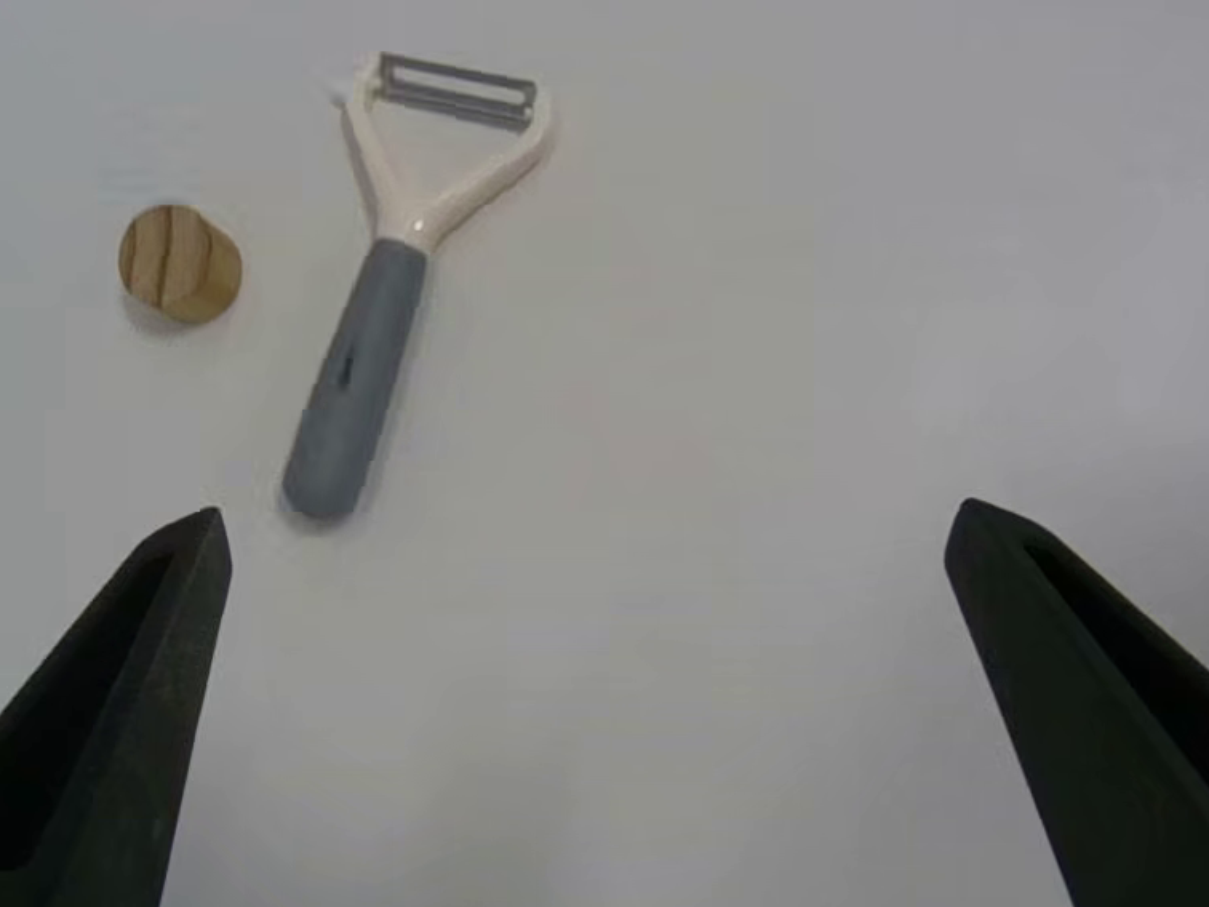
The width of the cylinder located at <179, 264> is 4 centimeters.
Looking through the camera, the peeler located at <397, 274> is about 30 centimeters away.
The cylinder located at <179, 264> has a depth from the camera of 31 centimeters.
